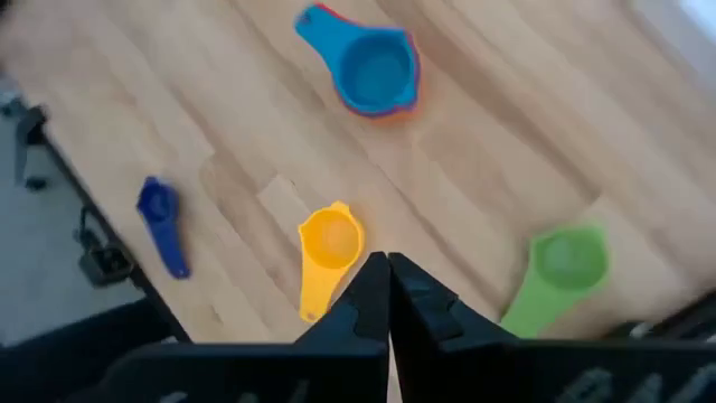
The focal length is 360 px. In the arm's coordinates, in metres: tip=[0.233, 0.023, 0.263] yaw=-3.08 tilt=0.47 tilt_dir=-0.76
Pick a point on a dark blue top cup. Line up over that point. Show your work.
Dark blue top cup: pixel (369, 55)
Going straight down, the gripper lands at: (452, 215)
Gap right in the image ≈ -0.071 m
Gap up in the image ≈ 0.149 m
Image right, in the arm's axes = (cos(yaw), sin(yaw)) = (cos(-3.08), sin(-3.08)) = (-0.998, -0.062)
Image up, in the arm's axes = (-sin(yaw), cos(yaw)) = (0.062, -0.998)
Move = gap right × image right + gap up × image up = -0.071 × (-0.998, -0.062) + 0.149 × (0.062, -0.998) = (0.080, -0.144) m
Target = tip + move = (0.233, 0.023) + (0.080, -0.144) = (0.313, -0.121) m
Length of the move = √(0.080² + (-0.144)²) = 0.165 m
Lined up before the move (within 0.02 m)? 0.165 ≥ 0.02, so no
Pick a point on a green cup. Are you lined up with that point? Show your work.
Green cup: pixel (567, 270)
Going straight down, the gripper lands at: (452, 215)
Gap right in the image ≈ 0.100 m
Gap up in the image ≈ -0.044 m
Image right, in the arm's axes = (cos(yaw), sin(yaw)) = (cos(-3.08), sin(-3.08)) = (-0.998, -0.062)
Image up, in the arm's axes = (-sin(yaw), cos(yaw)) = (0.062, -0.998)
Move = gap right × image right + gap up × image up = 0.100 × (-0.998, -0.062) + (-0.044) × (0.062, -0.998) = (-0.103, 0.038) m
Target = tip + move = (0.233, 0.023) + (-0.103, 0.038) = (0.130, 0.061) m
Length of the move = √((-0.103)² + 0.038²) = 0.110 m
Lined up (within 0.02 m)? 0.110 ≥ 0.02, so no
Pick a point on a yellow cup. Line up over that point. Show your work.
Yellow cup: pixel (331, 230)
Going straight down, the gripper lands at: (452, 215)
Gap right in the image ≈ -0.124 m
Gap up in the image ≈ -0.016 m
Image right, in the arm's axes = (cos(yaw), sin(yaw)) = (cos(-3.08), sin(-3.08)) = (-0.998, -0.062)
Image up, in the arm's axes = (-sin(yaw), cos(yaw)) = (0.062, -0.998)
Move = gap right × image right + gap up × image up = -0.124 × (-0.998, -0.062) + (-0.016) × (0.062, -0.998) = (0.123, 0.024) m
Target = tip + move = (0.233, 0.023) + (0.123, 0.024) = (0.356, 0.047) m
Length of the move = √(0.123² + 0.024²) = 0.125 m
Lined up before the move (within 0.02 m)? 0.125 ≥ 0.02, so no
